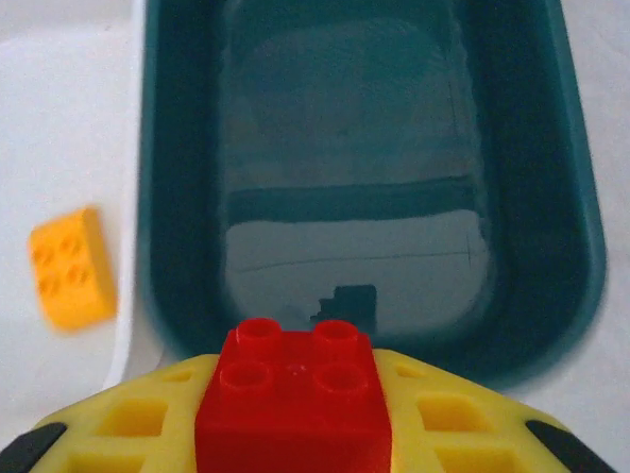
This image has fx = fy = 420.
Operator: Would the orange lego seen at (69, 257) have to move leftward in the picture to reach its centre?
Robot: No
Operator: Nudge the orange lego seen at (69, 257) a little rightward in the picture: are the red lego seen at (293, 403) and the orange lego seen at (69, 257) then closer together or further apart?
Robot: Closer together
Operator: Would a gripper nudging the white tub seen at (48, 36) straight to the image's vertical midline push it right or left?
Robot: Right
